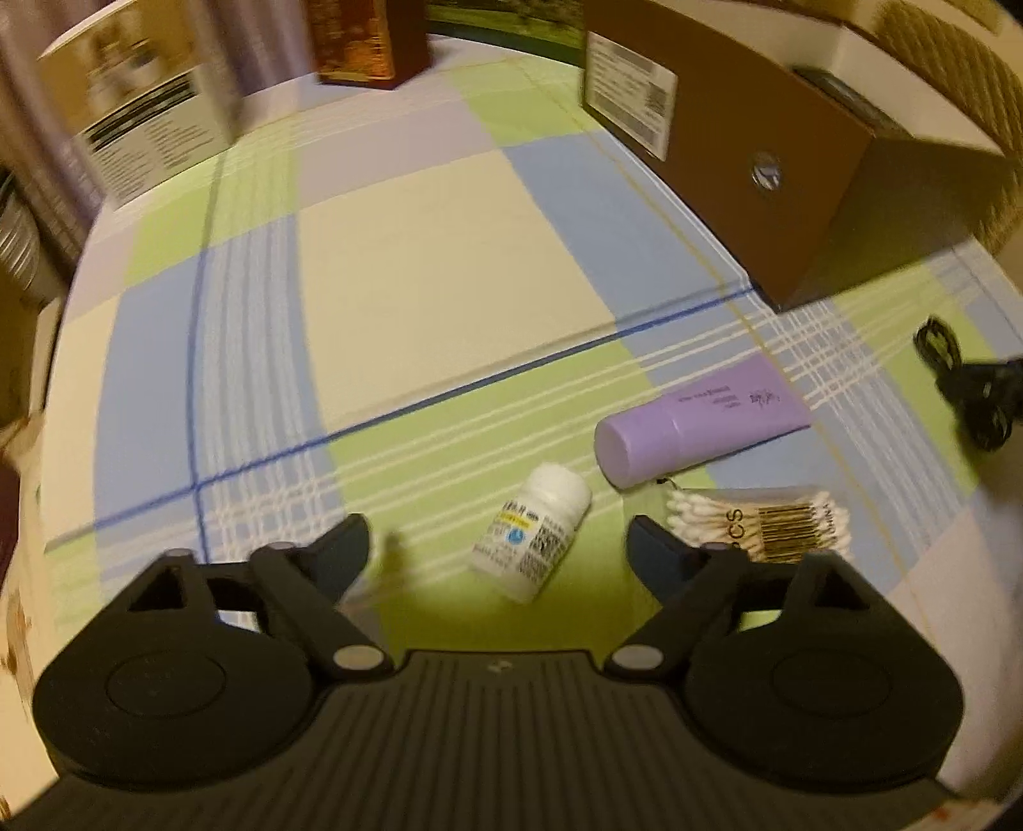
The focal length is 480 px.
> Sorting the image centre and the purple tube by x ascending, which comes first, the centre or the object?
the centre
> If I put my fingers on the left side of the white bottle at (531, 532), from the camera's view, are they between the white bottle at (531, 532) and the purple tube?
no
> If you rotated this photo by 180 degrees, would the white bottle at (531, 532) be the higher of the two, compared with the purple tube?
yes
